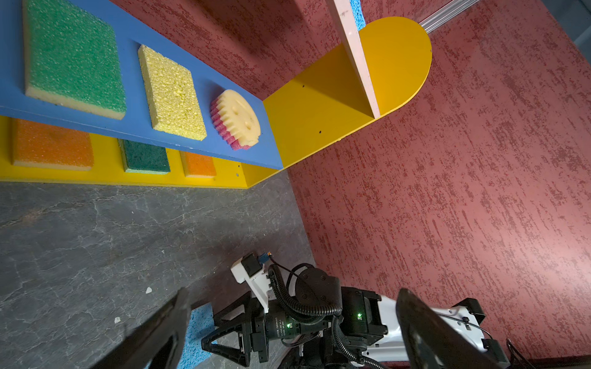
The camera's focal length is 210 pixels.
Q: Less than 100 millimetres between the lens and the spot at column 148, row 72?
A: No.
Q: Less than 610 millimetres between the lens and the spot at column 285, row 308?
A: Yes.
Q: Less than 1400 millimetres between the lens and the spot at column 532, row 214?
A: Yes.
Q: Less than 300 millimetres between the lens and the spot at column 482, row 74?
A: No.
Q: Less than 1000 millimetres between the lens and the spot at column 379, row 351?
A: Yes.
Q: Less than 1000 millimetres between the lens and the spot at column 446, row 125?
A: Yes.
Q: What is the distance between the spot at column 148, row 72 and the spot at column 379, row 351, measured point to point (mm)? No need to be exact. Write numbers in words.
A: Five hundred ninety-nine millimetres.
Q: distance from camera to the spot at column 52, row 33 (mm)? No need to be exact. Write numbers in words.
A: One hundred ninety-nine millimetres.
